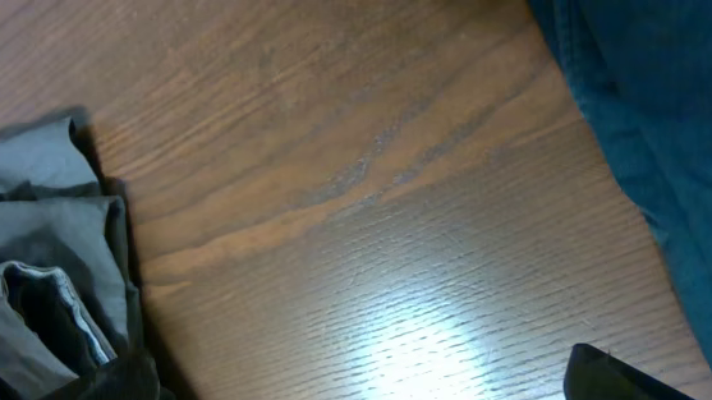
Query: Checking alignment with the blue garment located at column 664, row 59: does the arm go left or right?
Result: Right.
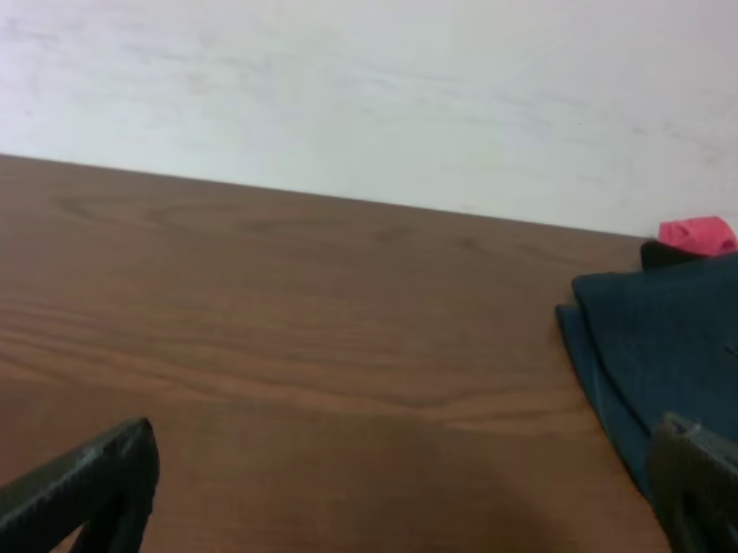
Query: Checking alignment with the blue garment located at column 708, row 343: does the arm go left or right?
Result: Right.
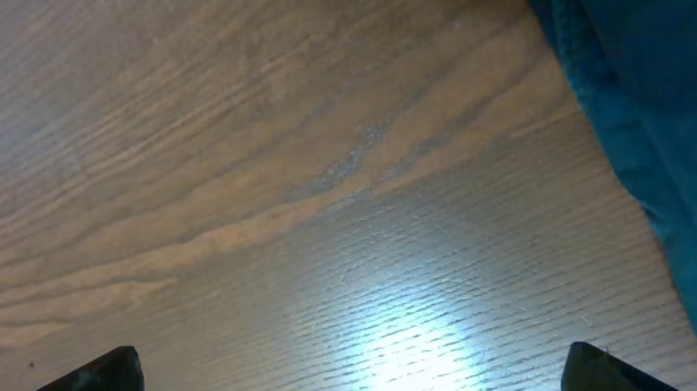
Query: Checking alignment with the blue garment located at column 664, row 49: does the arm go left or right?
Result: Right.
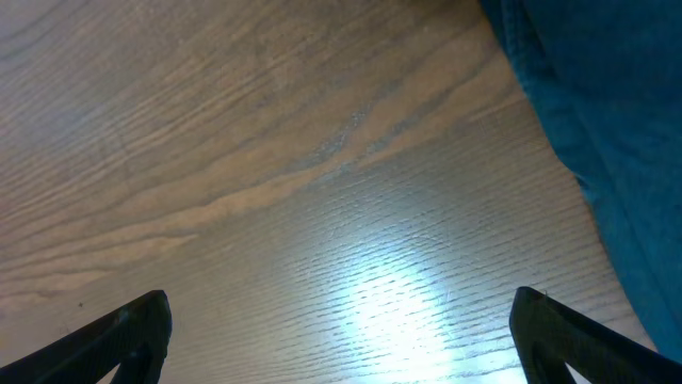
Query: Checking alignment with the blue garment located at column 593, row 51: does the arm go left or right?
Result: Right.
